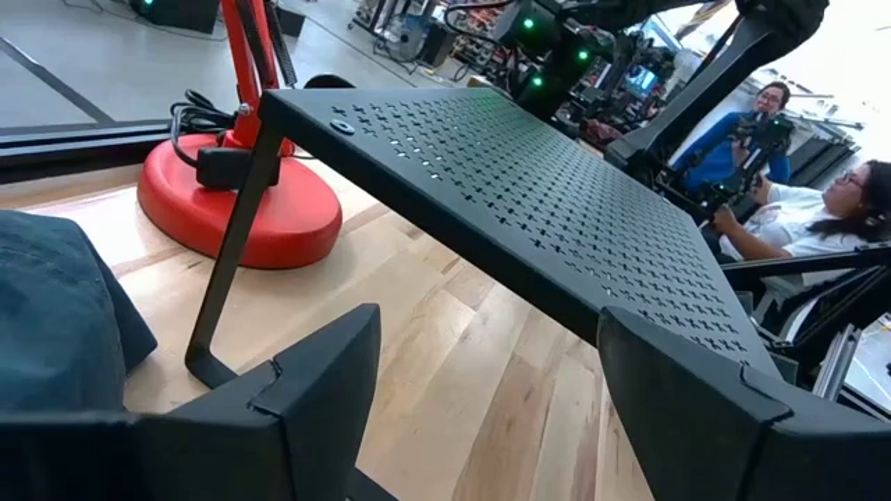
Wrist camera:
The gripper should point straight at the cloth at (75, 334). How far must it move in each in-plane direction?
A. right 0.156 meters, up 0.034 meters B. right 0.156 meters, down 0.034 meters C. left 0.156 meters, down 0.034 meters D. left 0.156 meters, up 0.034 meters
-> C
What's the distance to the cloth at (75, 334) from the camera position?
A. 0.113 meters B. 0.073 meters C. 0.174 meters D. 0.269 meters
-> C
